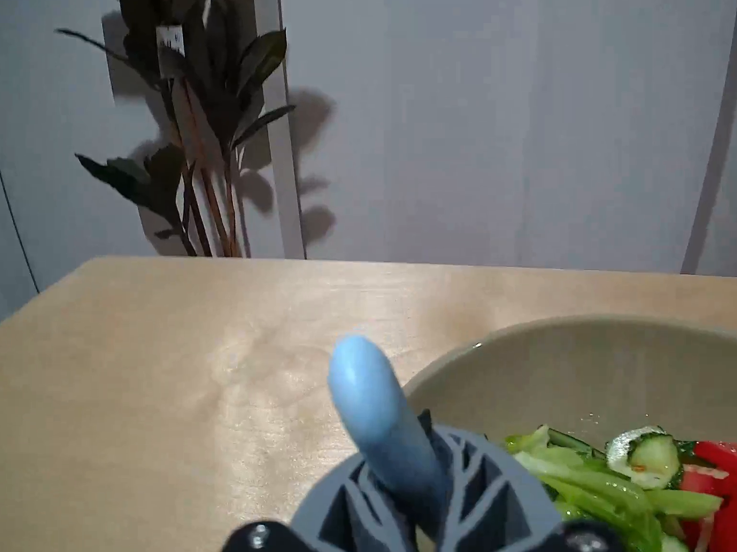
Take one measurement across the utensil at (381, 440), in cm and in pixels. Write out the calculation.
True span ≈ 1.3 cm
Edge pixels: (362, 454), (417, 418)
Span in pixels = √((417 − 362)² + (454 − 418)²) = 66 px
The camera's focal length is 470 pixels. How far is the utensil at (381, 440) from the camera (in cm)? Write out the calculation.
Depth = focal length × true span ÷ span in pixels = 470 × 1.3 ÷ 66 = 9.3 cm
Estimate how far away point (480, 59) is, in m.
1.343
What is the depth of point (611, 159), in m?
1.326
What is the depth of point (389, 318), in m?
0.399
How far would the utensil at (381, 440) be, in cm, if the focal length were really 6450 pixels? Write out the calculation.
Depth = focal length × true span ÷ span in pixels = 6450 × 1.3 ÷ 66 = 127.0 cm
